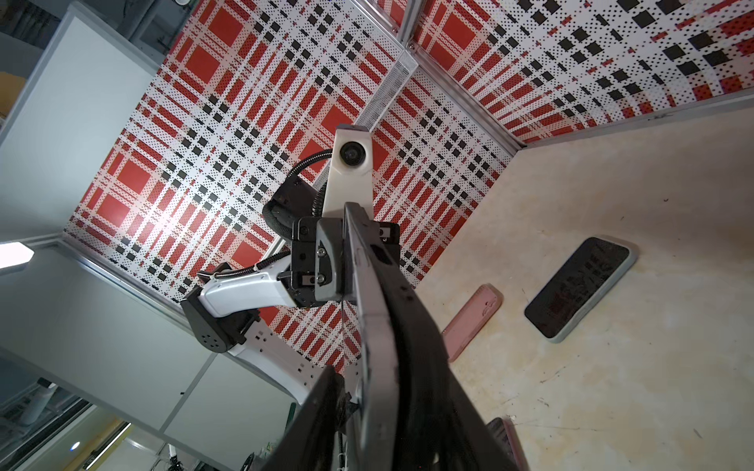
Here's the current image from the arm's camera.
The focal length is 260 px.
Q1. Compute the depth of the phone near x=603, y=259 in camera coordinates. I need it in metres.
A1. approximately 0.349 m

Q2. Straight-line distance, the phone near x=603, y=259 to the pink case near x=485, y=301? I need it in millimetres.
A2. approximately 207 mm

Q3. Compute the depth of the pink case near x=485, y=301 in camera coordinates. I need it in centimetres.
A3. approximately 50.8 cm

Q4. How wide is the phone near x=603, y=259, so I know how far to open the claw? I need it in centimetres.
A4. approximately 6.7 cm

